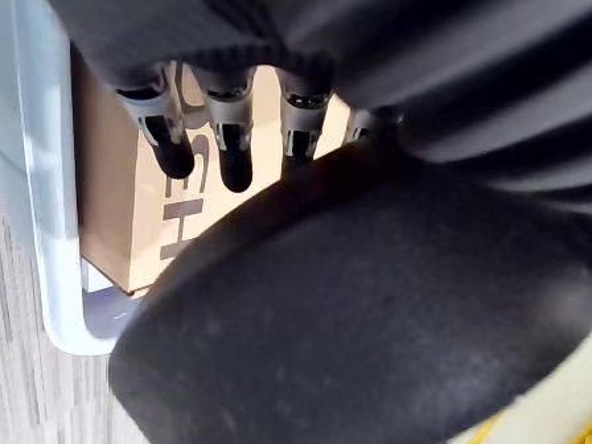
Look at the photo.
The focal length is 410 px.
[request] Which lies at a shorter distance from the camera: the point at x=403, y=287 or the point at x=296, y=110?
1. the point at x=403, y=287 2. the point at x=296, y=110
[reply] 1. the point at x=403, y=287
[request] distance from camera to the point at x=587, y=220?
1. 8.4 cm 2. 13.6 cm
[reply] 1. 8.4 cm
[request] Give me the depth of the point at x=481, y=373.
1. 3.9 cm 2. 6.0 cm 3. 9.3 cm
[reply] 3. 9.3 cm
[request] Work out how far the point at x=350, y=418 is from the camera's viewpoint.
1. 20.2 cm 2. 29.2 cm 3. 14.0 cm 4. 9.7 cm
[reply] 4. 9.7 cm
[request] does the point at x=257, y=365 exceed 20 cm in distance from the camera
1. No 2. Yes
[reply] 1. No
